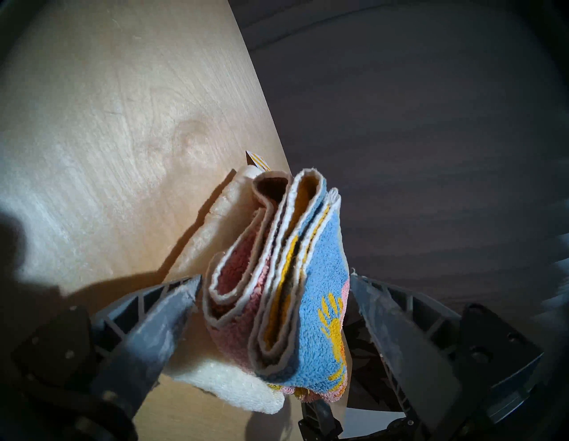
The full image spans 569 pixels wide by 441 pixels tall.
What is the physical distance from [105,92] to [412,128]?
87.3cm

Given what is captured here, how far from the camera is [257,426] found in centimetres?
21.0

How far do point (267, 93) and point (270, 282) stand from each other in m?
0.871

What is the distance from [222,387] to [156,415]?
0.056 metres

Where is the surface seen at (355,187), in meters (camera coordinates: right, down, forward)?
(0.323, -0.134, 0.913)

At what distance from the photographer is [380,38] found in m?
0.585

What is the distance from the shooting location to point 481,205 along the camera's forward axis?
77.7 cm

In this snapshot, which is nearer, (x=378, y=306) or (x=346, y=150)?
(x=378, y=306)

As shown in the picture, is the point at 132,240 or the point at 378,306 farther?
the point at 132,240

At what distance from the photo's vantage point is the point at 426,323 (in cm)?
6.8

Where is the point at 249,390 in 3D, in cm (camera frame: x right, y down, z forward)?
(-2.1, 11.8, 13.5)

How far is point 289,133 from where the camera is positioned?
2.843ft

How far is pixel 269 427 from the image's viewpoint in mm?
231

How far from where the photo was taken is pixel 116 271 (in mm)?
113

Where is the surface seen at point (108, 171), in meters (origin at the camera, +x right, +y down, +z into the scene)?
(-0.101, -0.028, 0.114)

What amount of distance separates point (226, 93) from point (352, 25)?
66.2 cm

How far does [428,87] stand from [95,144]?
884mm

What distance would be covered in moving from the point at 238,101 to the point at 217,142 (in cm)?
7.7

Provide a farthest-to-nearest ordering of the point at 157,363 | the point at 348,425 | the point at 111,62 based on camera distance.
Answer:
1. the point at 348,425
2. the point at 111,62
3. the point at 157,363

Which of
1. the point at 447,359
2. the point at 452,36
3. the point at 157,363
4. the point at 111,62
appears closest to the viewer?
the point at 447,359

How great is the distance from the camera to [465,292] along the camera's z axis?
1.063 metres

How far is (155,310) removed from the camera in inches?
2.89

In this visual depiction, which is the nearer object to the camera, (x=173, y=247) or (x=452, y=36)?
(x=173, y=247)
